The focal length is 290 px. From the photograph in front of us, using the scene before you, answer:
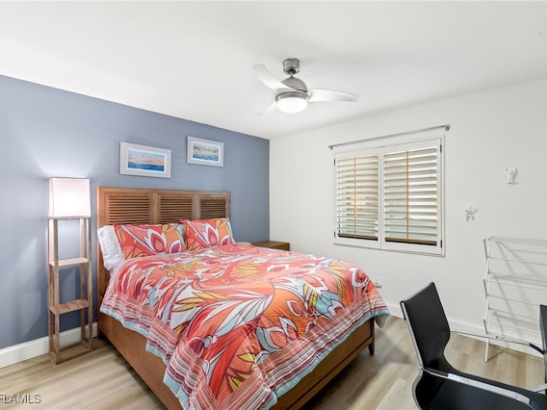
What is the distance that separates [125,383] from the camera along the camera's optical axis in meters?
2.22

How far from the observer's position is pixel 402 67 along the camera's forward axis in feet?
7.60

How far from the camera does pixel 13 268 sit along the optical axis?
258cm

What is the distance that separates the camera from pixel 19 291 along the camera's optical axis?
8.56ft

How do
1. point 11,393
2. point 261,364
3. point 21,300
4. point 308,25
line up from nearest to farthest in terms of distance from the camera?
point 261,364 → point 308,25 → point 11,393 → point 21,300

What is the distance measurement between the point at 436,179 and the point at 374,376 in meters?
2.08

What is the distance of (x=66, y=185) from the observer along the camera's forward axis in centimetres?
260

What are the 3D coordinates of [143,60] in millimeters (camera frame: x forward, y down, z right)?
(2239, -1111, -990)

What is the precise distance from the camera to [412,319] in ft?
4.30

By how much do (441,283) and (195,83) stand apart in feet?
10.6

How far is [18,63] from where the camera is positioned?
230 cm

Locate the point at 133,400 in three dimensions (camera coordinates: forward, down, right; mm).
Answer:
(2022, 1356, -966)

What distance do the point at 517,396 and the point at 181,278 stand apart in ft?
6.30

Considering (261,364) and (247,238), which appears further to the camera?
(247,238)

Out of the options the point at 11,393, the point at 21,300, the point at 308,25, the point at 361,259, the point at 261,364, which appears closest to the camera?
the point at 261,364

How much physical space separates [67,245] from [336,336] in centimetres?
262

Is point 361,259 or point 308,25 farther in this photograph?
point 361,259

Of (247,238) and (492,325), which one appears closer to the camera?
(492,325)

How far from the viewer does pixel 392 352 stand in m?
2.57

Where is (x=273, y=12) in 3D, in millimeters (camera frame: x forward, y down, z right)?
(1653, -1108, 5)

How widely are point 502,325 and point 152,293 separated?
3120 mm

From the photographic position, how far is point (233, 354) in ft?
4.62

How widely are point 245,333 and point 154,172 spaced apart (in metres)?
2.59
